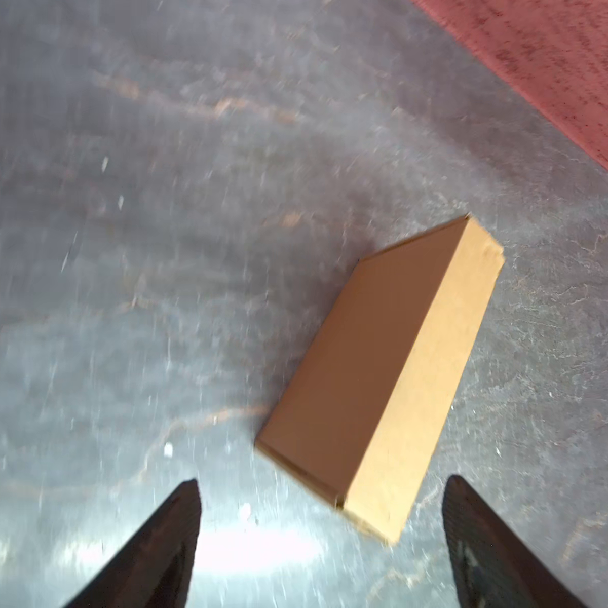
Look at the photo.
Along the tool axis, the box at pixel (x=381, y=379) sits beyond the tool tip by 10.6 cm.
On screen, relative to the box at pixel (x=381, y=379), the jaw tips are lower.
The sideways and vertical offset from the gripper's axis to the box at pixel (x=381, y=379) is 3.9 cm to the right and 4.6 cm down.
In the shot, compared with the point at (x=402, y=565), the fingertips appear higher.
